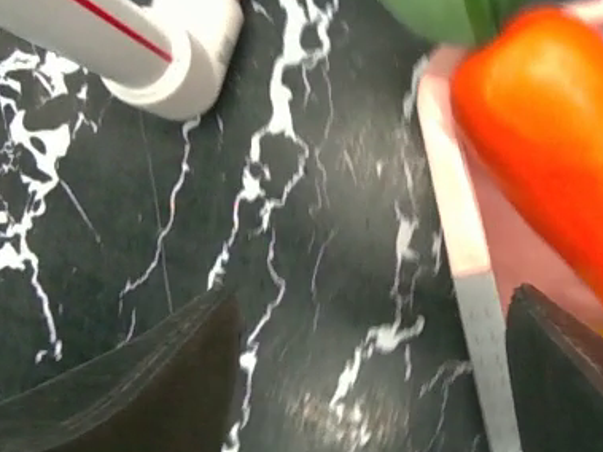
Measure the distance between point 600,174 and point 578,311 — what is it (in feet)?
0.339

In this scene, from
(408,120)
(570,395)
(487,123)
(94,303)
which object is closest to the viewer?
(570,395)

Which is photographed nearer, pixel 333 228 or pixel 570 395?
pixel 570 395

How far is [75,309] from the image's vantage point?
0.297 metres

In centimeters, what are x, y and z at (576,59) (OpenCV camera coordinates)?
(6.2, -3.8, 14.9)

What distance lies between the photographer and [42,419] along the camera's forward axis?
0.267ft

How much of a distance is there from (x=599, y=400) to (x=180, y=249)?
223 mm

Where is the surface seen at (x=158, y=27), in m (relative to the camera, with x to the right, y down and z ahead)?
(-0.046, -0.064, 0.229)

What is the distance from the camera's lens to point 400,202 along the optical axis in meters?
0.272

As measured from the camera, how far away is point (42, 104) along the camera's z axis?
303mm

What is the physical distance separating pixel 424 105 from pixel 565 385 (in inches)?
4.08

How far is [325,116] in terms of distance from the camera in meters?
0.278

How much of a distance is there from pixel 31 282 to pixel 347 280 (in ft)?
0.437

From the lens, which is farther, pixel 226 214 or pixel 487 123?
pixel 226 214

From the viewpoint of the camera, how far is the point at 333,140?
0.278 m

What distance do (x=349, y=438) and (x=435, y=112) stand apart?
146mm

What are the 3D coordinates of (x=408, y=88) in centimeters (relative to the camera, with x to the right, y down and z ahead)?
(4.3, -5.5, 27.2)

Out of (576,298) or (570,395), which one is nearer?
(570,395)

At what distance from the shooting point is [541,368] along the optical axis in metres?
0.115

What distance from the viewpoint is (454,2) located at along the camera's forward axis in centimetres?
15.6

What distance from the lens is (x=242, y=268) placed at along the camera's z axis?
0.284 meters

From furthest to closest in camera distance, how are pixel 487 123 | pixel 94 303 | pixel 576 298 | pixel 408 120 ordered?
pixel 94 303 > pixel 408 120 > pixel 576 298 > pixel 487 123

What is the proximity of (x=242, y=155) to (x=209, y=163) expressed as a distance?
1.4cm
